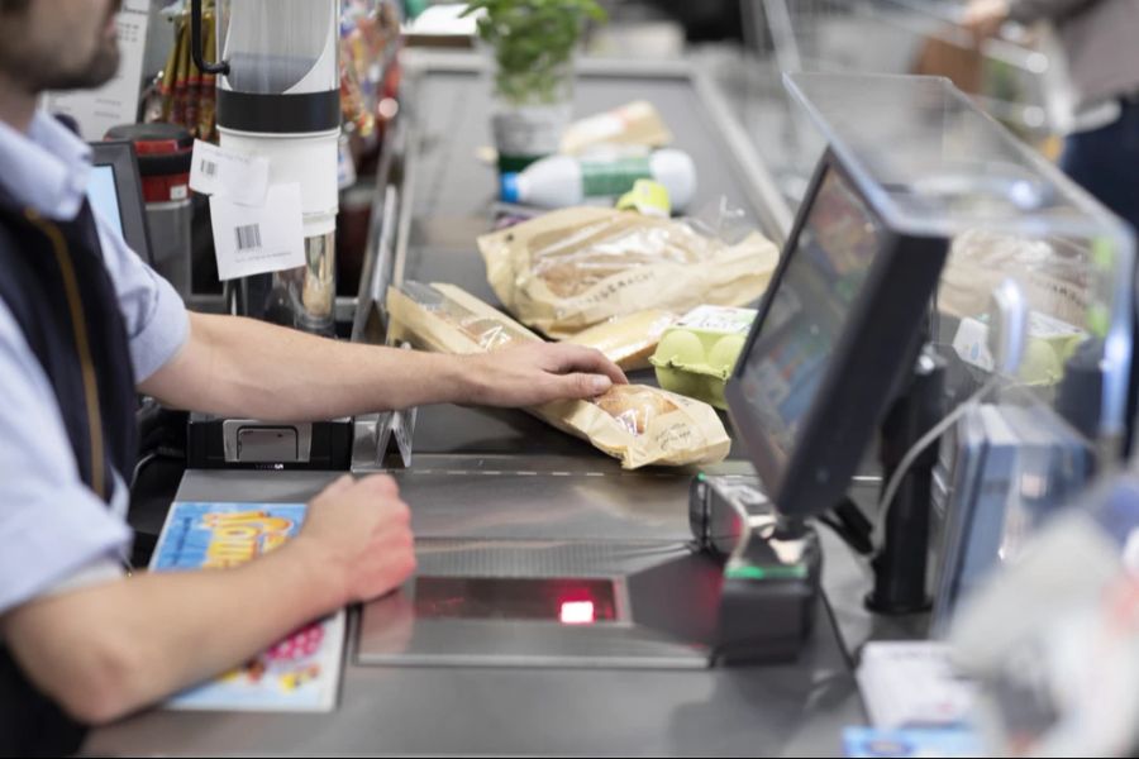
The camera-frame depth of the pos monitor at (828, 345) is 1.69 m.
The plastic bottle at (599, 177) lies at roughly 2.79 m from the camera.
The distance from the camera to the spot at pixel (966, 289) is 1.83 m.
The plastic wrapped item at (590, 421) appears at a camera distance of 2.08 m.
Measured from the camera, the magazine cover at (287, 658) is 1.68 m away.
